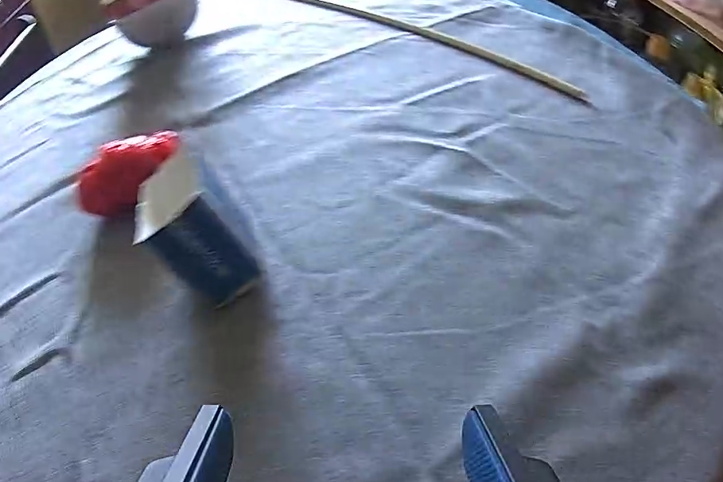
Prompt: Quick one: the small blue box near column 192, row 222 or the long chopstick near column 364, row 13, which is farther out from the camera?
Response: long chopstick

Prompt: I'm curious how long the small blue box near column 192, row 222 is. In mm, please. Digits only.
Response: 86

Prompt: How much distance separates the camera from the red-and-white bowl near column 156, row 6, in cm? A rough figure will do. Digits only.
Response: 45

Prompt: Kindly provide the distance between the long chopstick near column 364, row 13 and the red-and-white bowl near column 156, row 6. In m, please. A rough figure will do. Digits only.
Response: 0.24

